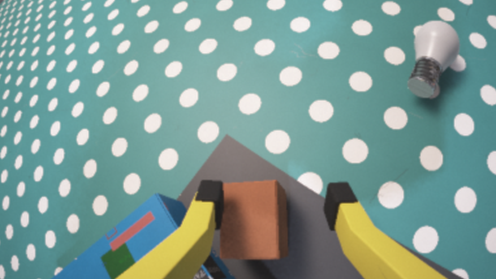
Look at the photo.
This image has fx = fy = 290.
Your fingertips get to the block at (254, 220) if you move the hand 0.009m left, 0.008m down and 0.006m back.
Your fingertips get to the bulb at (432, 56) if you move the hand 0.090m right, 0.059m up and 0.036m forward.
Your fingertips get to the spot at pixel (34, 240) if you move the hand 0.190m left, 0.083m down and 0.027m forward.
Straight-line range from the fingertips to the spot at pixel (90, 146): 0.157m.
